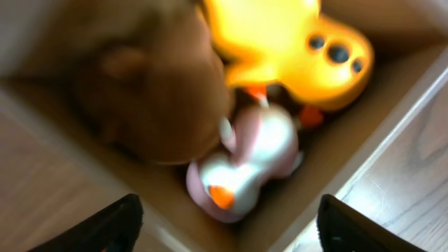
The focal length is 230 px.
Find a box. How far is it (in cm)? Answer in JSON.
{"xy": [52, 29], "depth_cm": 13.4}
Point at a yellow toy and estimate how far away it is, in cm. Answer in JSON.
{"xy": [290, 47], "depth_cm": 14.6}
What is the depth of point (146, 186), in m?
0.140
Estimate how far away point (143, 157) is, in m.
0.159
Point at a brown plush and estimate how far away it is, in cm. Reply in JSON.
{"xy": [151, 93], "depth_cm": 13.9}
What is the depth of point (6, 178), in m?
0.221
